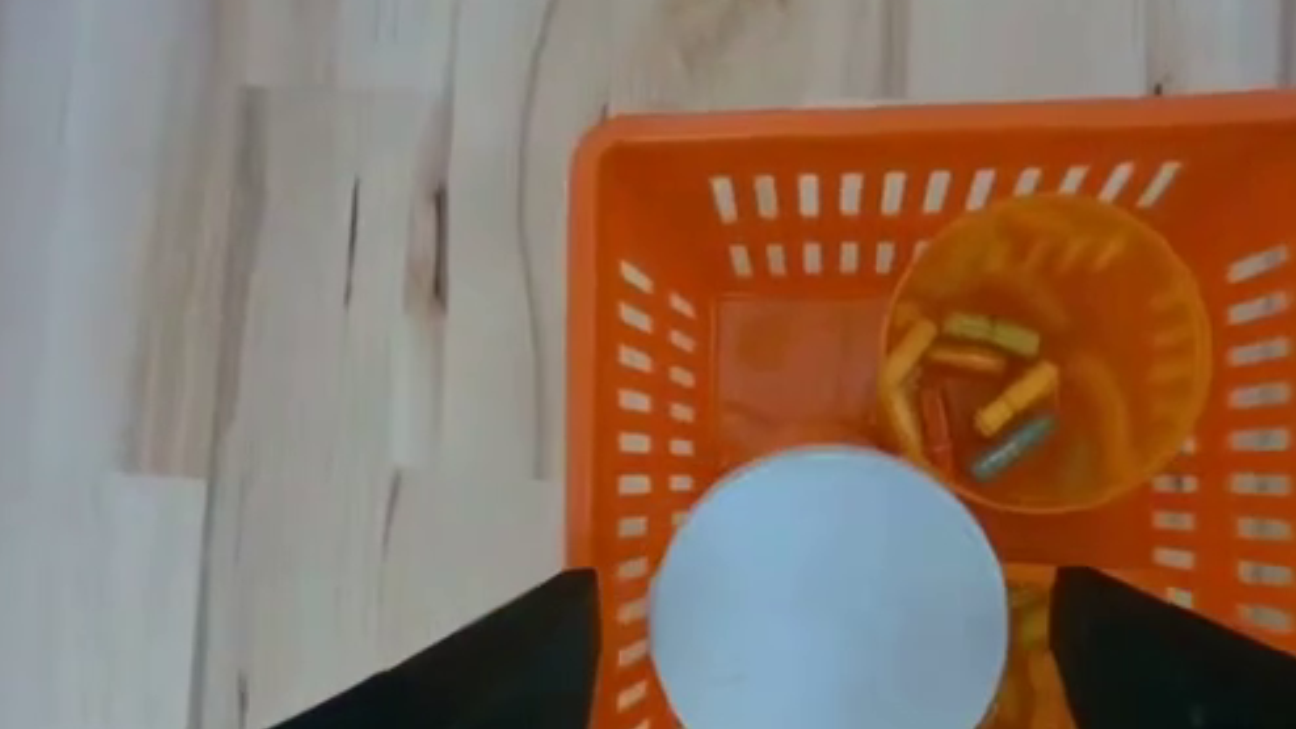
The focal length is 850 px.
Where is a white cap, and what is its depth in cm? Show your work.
Position in the image: (830, 591)
Edges: (649, 621), (1006, 621)
Apparent span = 1006 - 649 = 357 px
Actual span ≈ 4.4 cm
Distance = focal length × actual span / apparent span = 850 × 4.4 / 357 = 10.5 cm
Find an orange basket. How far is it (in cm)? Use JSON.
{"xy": [754, 216], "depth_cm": 14.3}
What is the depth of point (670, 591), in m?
0.106
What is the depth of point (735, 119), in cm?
12.4
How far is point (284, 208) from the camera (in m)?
0.191
